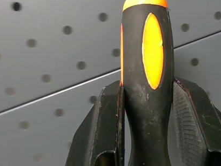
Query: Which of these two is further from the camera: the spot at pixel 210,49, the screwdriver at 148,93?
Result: spot at pixel 210,49
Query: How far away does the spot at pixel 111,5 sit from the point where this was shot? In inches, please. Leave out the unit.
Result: 6.2
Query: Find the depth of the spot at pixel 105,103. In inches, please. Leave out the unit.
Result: 3.1
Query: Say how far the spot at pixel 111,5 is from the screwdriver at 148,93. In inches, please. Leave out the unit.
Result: 3.7
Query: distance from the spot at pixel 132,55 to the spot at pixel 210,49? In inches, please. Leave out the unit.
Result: 4.0
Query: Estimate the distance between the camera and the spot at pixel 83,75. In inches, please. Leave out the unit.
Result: 6.5
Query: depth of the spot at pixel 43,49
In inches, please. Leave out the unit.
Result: 6.4
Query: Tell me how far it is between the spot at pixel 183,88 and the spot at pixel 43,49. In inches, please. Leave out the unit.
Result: 4.5
